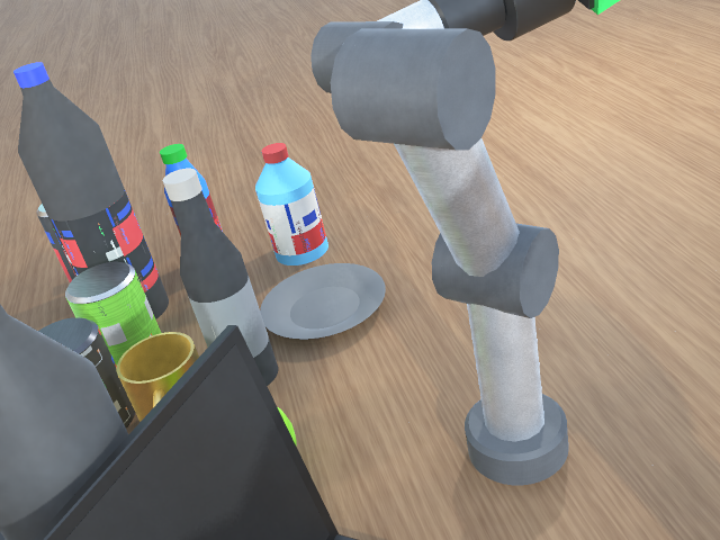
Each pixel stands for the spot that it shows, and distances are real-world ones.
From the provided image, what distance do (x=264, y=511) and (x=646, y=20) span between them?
131.1cm

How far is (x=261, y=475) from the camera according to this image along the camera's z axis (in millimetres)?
515

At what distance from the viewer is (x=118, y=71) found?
1.944 m

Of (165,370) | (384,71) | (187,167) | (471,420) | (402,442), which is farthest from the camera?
(187,167)

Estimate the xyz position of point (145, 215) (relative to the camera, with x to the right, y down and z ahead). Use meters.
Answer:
(-0.329, -0.084, 1.180)

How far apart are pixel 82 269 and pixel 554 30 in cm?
108.1

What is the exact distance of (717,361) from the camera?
2.235 ft

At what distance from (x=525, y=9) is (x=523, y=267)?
0.892 feet

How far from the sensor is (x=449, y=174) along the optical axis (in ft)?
1.446

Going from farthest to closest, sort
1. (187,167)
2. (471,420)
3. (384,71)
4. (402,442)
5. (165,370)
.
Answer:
1. (187,167)
2. (165,370)
3. (402,442)
4. (471,420)
5. (384,71)

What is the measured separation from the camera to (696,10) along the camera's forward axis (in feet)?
4.828

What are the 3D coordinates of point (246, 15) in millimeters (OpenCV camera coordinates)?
(-322, -727, 2192)

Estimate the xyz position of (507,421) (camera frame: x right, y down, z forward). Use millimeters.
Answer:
(114, 117, 593)

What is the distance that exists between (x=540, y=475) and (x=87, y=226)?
53.9cm

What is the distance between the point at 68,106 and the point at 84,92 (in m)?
1.122

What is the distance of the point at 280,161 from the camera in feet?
2.990

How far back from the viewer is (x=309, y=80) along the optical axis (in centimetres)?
157.9

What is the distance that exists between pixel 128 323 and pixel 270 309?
15.6cm

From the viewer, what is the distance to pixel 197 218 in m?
0.682

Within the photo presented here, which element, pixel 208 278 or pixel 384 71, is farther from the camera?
pixel 208 278

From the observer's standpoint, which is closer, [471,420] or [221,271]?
[471,420]

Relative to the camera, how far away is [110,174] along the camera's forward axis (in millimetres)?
840
